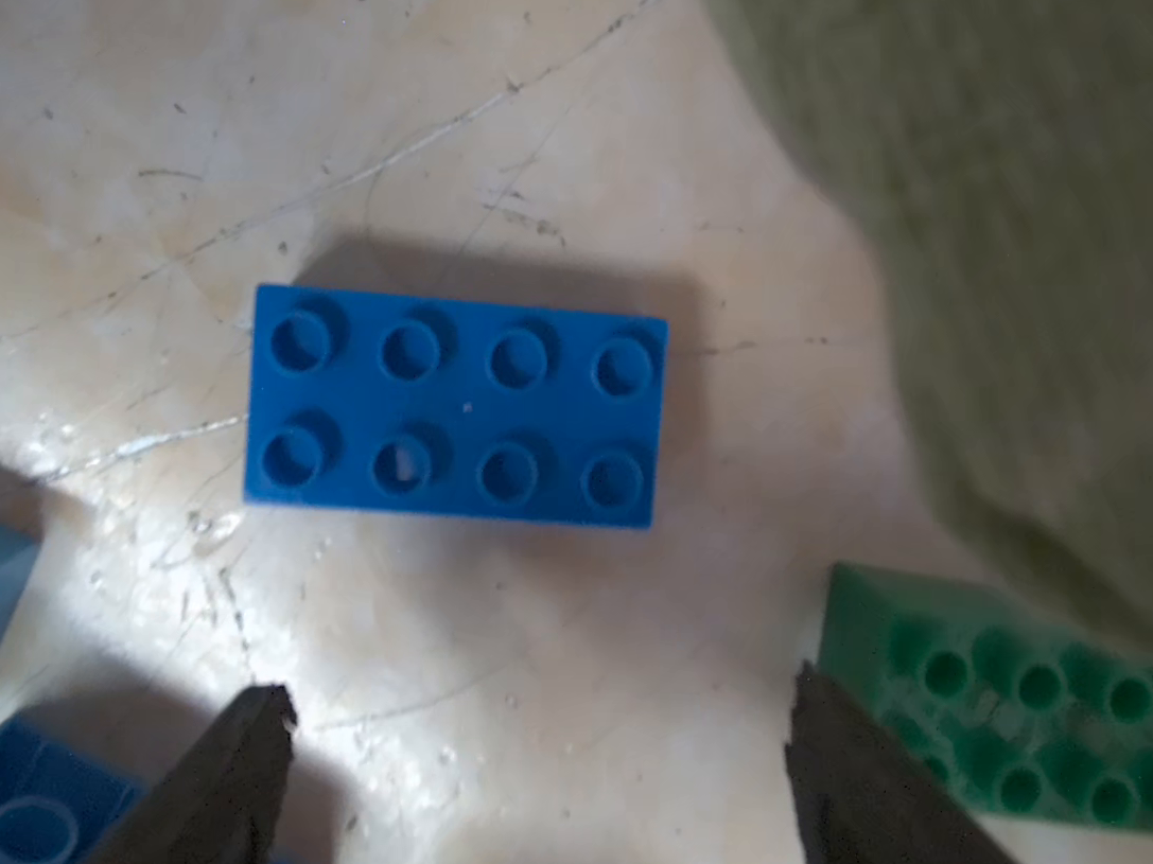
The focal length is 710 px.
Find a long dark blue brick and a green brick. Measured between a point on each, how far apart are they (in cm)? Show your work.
Long dark blue brick: at (453, 409), depth ≈ 11.2 cm
Green brick: at (1026, 701), depth ≈ 11.9 cm
Offset across the image ≈ 10.5 cm
Depth offset = 11.9 − 11.2 = 0.7 cm
Distance = √(offset across the image² + depth offset²) = √(10.5² + 0.7²) = 10.5 cm
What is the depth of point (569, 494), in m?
0.114
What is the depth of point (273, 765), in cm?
9.4
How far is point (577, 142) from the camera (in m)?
0.130
